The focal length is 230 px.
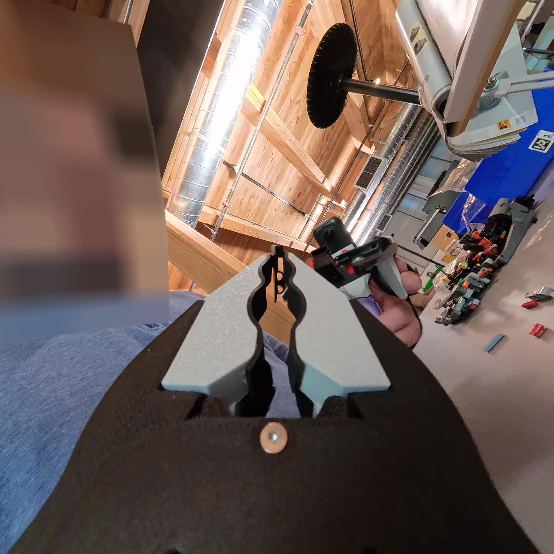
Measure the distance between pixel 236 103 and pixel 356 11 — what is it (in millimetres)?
3155

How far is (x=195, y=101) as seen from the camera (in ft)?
7.09

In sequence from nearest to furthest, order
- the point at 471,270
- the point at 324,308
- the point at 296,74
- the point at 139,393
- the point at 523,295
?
the point at 139,393, the point at 324,308, the point at 523,295, the point at 471,270, the point at 296,74

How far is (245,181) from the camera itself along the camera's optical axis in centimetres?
321.1

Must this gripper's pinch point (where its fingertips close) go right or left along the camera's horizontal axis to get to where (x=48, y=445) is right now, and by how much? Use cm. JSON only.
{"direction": "left", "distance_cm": 16.5}

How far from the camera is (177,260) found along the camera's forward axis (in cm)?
120.7

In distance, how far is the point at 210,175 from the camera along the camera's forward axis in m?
1.76

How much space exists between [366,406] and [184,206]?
1939mm

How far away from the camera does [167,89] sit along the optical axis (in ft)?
3.89

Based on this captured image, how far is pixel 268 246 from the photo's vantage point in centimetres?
452.4

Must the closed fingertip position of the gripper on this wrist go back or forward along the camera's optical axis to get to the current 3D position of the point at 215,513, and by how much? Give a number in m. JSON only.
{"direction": "back", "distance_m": 0.113}

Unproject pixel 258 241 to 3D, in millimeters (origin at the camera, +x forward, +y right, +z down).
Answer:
(4198, -331, -633)

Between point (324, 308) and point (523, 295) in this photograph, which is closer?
point (324, 308)

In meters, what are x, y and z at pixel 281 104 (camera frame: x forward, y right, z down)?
(3.001, 0.058, -2.226)

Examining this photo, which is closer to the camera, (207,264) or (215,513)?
(215,513)

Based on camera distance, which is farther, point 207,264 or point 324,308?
point 207,264

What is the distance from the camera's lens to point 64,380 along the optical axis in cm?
20.5

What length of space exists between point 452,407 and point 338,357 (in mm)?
30

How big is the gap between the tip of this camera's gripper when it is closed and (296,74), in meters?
3.77

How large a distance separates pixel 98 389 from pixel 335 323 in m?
0.23

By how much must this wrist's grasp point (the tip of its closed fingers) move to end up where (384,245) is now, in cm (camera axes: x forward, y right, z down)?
(3.2, 8.4, -1.0)

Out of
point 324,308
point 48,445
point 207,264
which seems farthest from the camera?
point 207,264

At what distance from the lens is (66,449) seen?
0.551ft

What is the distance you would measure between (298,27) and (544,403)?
9.487ft

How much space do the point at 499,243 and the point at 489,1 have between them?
30.3 centimetres

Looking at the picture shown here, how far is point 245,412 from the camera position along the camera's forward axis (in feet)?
0.75

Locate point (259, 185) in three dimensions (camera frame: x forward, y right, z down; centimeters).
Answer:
(336.0, -25.7, -132.0)
